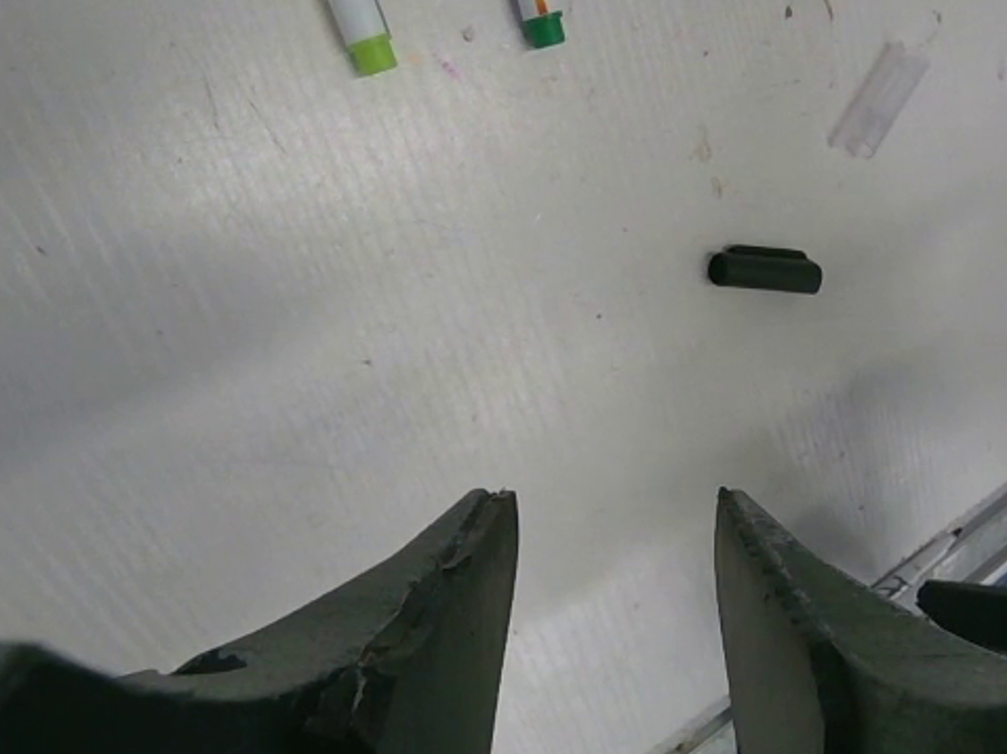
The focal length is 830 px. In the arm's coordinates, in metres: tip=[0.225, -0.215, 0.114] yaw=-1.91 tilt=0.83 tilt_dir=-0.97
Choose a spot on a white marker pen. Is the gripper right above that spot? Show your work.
White marker pen: at (538, 3)
Spot straight below the gripper: (425, 401)
Offset right in the image: about 0.030 m
Offset up in the image: about 0.104 m
Image right, in the arm's axes = (cos(yaw), sin(yaw)) = (cos(-1.91), sin(-1.91)) = (-0.333, -0.943)
Image up, in the arm's axes = (-sin(yaw), cos(yaw)) = (0.943, -0.333)
Move = offset right * image right + offset up * image up = 0.030 * (-0.333, -0.943) + 0.104 * (0.943, -0.333) = (0.088, -0.063) m
Target = tip + move = (0.225, -0.215) + (0.088, -0.063) = (0.313, -0.278) m
Distance to move = sqrt(0.088^2 + (-0.063)^2) = 0.108 m
Lined up (within 0.02 m)? 0.108 >= 0.02, so no
